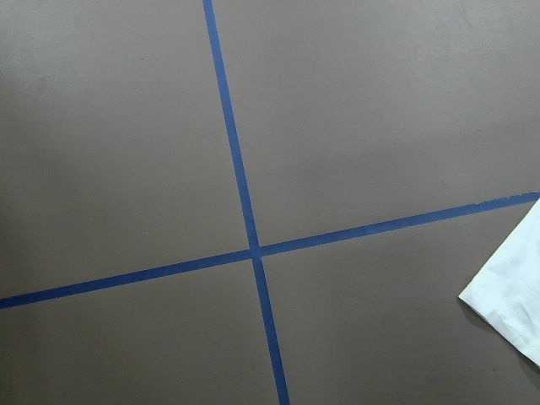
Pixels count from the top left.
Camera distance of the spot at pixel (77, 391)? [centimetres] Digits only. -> 37.8
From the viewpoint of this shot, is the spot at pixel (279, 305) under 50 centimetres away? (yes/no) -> yes
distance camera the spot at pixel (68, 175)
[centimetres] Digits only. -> 40.8
